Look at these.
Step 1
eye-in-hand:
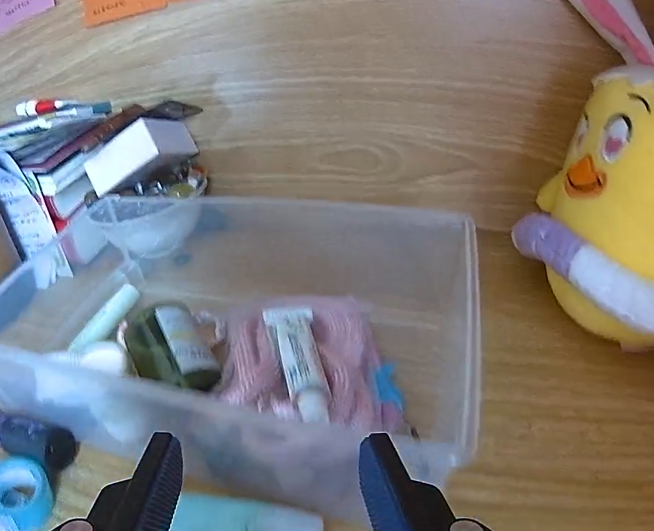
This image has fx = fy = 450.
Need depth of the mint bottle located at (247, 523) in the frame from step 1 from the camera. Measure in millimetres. 161 millimeters
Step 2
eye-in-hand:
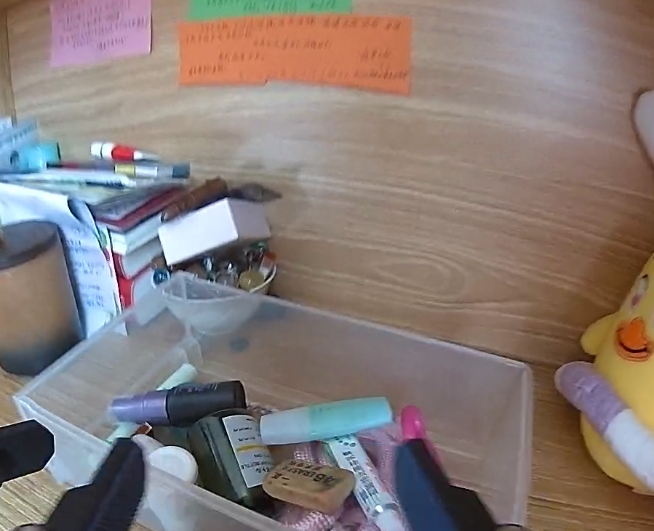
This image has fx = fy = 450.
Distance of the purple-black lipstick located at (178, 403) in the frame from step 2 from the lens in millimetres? 239 millimeters
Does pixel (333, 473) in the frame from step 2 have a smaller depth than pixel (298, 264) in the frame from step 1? Yes
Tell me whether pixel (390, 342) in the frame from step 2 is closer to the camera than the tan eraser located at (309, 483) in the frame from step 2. No
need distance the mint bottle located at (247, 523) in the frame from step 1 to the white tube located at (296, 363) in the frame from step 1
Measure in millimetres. 71 millimeters
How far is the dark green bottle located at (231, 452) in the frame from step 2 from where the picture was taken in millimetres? 208 millimeters
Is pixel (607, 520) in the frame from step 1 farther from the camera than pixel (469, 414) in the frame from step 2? No
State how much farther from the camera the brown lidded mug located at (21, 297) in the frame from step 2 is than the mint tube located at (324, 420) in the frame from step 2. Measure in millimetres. 53 millimeters
